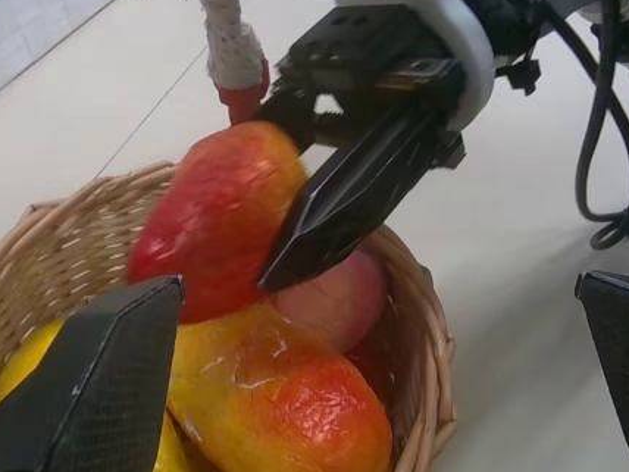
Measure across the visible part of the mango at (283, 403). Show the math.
Real size ≈ 5.3 cm
Endpoints: (223, 470), (332, 351)
Size in the image = √((332 − 223)² + (470 − 351)²) = 161 px
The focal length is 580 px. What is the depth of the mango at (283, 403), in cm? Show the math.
Depth = focal length × real size / size in the image = 580 × 5.3 / 161 = 19.1 cm
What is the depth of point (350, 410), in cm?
18.3
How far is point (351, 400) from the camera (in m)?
0.19
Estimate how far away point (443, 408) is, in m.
0.20
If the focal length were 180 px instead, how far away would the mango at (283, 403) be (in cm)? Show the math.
Depth = focal length × real size / size in the image = 180 × 5.3 / 161 = 5.9 cm
